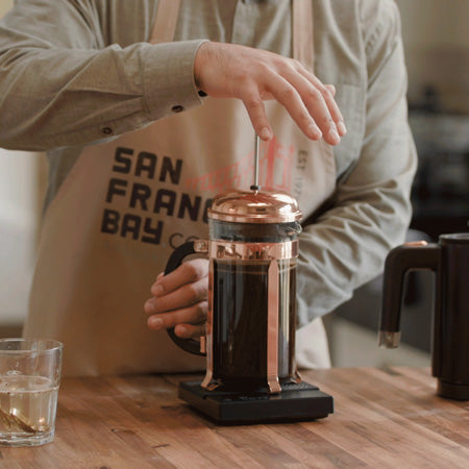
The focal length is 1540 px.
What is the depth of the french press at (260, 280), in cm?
166.4
